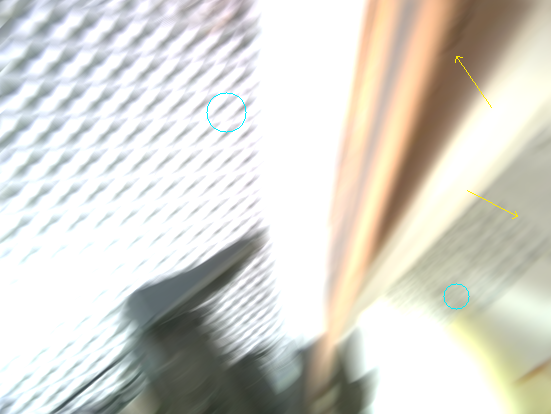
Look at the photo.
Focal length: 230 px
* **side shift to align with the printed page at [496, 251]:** Right: 7 cm.
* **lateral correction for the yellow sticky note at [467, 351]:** Right.
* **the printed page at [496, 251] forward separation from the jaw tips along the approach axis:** 1 cm.
